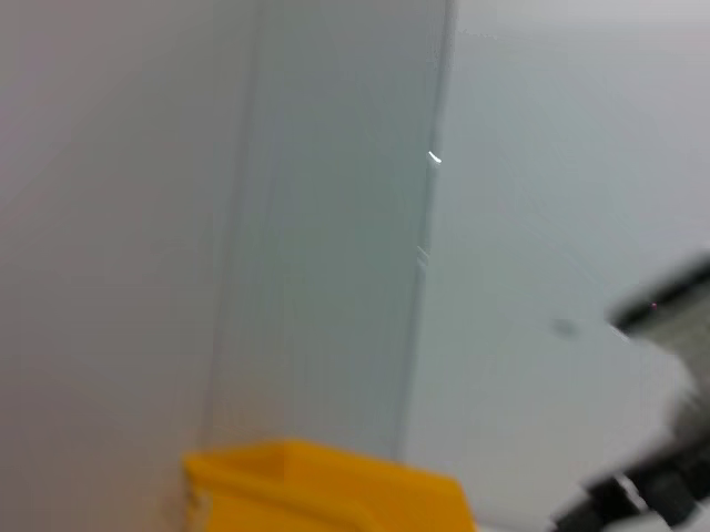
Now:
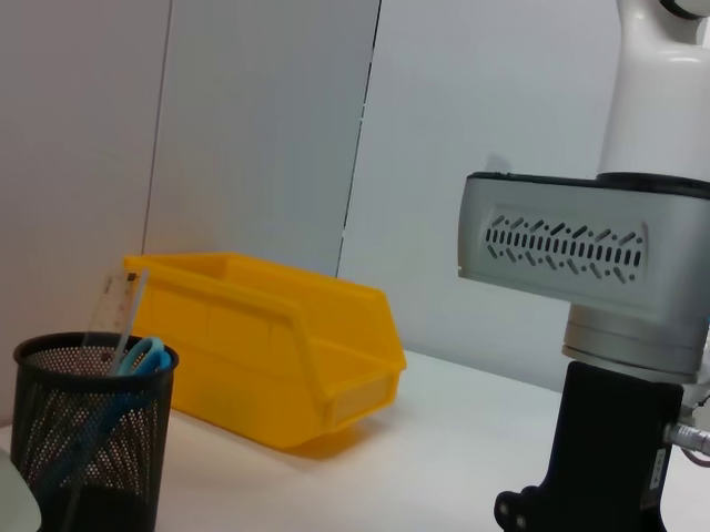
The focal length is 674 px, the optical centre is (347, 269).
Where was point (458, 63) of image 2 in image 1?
[524, 238]
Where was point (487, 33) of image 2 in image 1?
[550, 208]
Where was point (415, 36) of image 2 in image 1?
[477, 214]
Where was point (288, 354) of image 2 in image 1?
out of view
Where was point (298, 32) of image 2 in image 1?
[364, 224]
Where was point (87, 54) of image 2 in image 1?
[166, 274]
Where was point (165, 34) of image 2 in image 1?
[240, 245]
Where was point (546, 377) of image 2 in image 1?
out of view
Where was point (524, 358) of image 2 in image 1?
out of view
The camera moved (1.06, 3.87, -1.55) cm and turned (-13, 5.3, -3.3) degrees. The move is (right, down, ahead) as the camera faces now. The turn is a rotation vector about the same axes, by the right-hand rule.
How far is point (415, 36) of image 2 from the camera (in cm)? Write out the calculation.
Match in image 1: (477, 214)
Lens distortion: small
With the camera's turn undone = (477, 214) rotated by (13, -5.3, 3.3) degrees = (425, 62)
Shift in y = 62 − 36 = 26 px
Pixels from centre = 62 − 269 = -207 px
Depth = (focal length × move down − pixels from centre × move ahead) ÷ shift = (674 × 3.87 − (-207) × (-1.55)) ÷ 26 = (2608.38 − 320.85) ÷ 26 = 2287.53 ÷ 26 = 88.0 cm
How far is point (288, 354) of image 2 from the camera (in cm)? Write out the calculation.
Match in image 1: out of view, so can't triangulate
Estimated depth ≈ 50.1 cm
